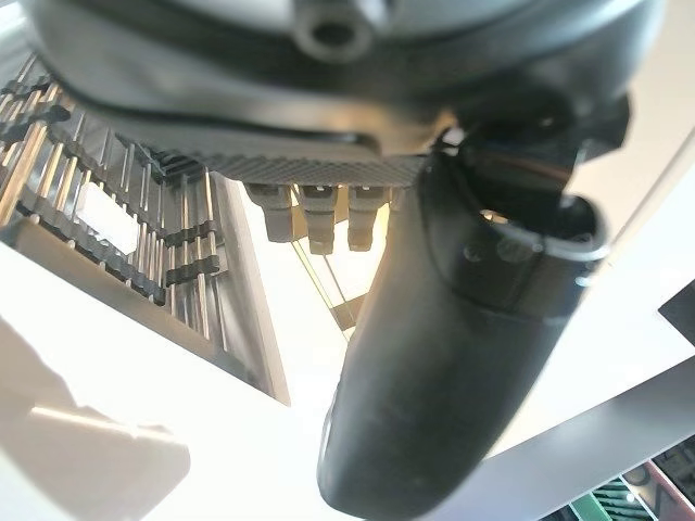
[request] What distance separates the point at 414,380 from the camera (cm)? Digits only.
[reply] 6.4
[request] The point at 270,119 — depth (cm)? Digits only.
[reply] 5.1
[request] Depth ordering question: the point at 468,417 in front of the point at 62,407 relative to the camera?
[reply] Yes.
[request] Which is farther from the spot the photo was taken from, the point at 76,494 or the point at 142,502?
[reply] point at 142,502
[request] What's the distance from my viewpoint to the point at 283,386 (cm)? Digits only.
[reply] 30.2
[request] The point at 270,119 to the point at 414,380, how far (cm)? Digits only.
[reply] 5.2
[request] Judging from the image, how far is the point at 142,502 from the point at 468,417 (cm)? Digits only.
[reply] 10.4
